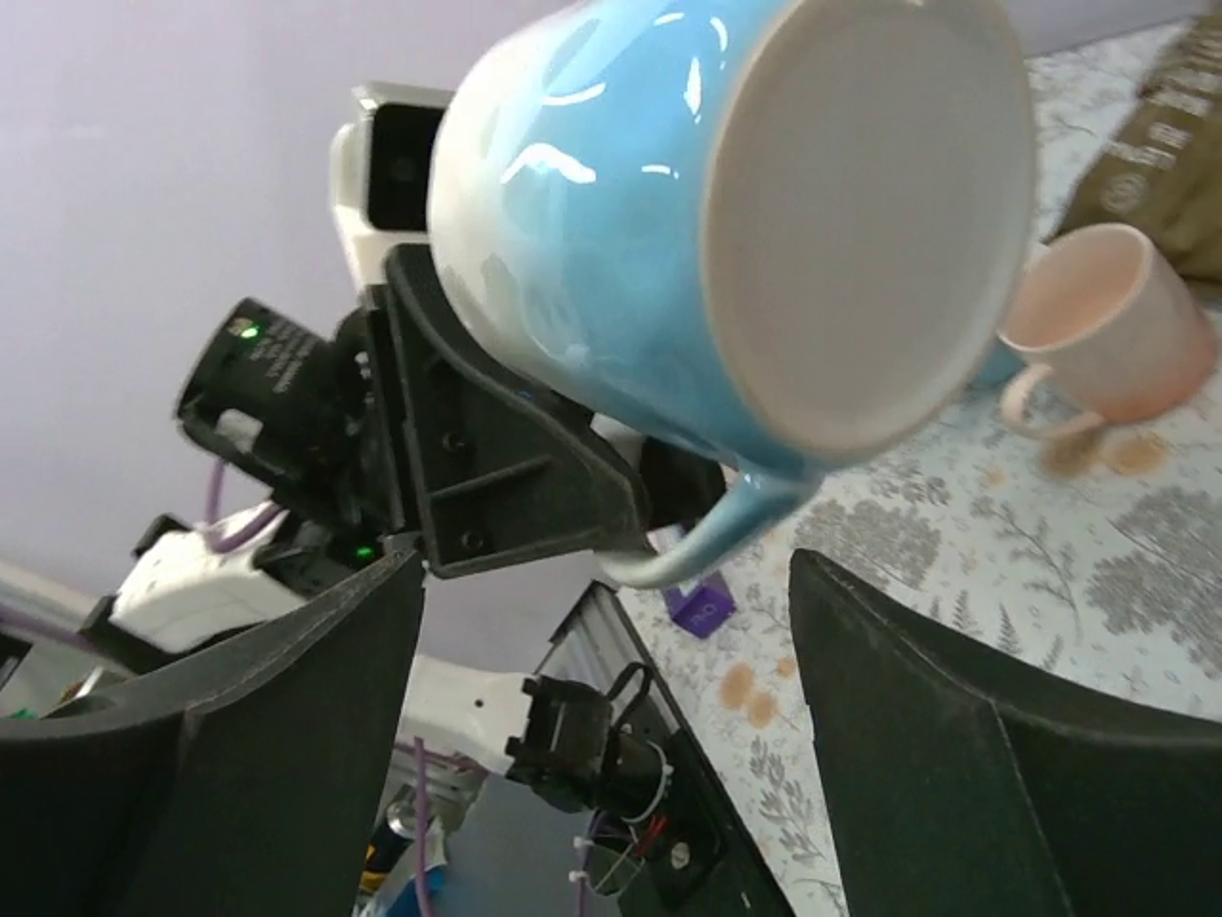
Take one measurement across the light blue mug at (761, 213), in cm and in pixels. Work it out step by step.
Actual span ≈ 10.1 cm
Opposite edges: (504, 363), (1023, 63)
Span in the image = √((1023 - 504)² + (363 - 63)²) = 599 px
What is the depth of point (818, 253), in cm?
10.2
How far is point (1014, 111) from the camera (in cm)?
10.9
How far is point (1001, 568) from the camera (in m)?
0.474
